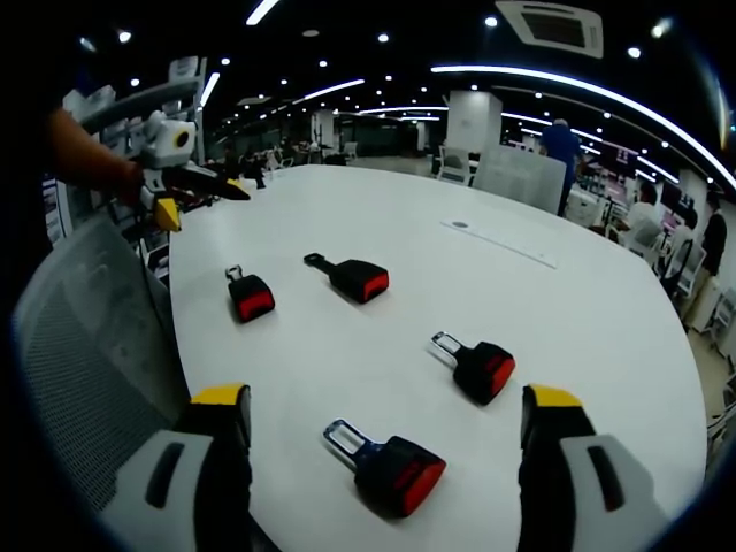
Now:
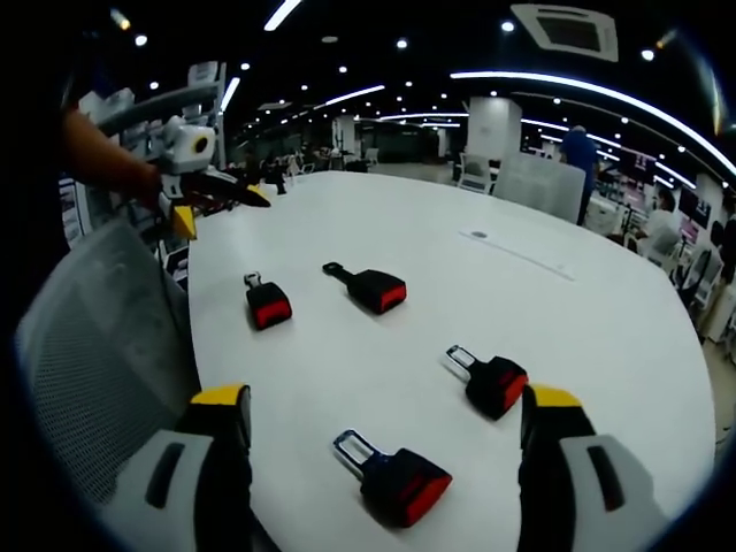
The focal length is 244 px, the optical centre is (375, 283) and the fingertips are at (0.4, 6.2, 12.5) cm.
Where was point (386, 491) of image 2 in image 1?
[381, 481]
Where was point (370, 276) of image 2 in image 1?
[352, 266]
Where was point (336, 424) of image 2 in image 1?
[325, 415]
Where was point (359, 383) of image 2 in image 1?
[345, 372]
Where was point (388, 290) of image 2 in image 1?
[370, 279]
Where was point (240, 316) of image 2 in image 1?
[223, 310]
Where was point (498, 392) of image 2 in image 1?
[485, 377]
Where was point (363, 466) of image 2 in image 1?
[355, 456]
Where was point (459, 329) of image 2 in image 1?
[443, 316]
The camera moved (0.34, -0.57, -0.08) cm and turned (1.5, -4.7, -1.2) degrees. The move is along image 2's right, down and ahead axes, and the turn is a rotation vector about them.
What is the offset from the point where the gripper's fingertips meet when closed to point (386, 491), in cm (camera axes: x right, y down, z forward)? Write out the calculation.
Same point in image 1: (381, 481)
Lens distortion: too large to triangulate
Estimated depth ~ 10.8 cm
Right of the camera ~ 0.7 cm
Down from the camera ~ 12.6 cm
From the fingertips = (right, down, depth) - fingertips = (0.7, 12.6, 10.8) - (0.4, 6.2, 12.5) = (0.3, 6.4, -1.7) cm
Is that point where the fingertips would close? no
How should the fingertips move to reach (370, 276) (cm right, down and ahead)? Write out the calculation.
Same point in image 1: (352, 266)
Lens distortion: small
Corrected for the turn = (352, 266) rotated by (-1.5, 4.7, 1.2) degrees = (372, 272)
Parallax in y = 272 - 276 = -4 px, too small to triangulate
Estimated depth ~ 32.9 cm
Right of the camera = (x - centre x) * depth / focal length = (370 - 375) * 32.9 / 244 = -0.7 cm
Down from the camera = (y - centre y) * depth / focal length = (276 - 283) * 32.9 / 244 = -0.9 cm
From the fingertips = (right, down, depth) - fingertips = (-0.7, -0.9, 32.9) - (0.4, 6.2, 12.5) = (-1.1, -7.1, 20.4) cm
Is that point where the fingertips would close? no
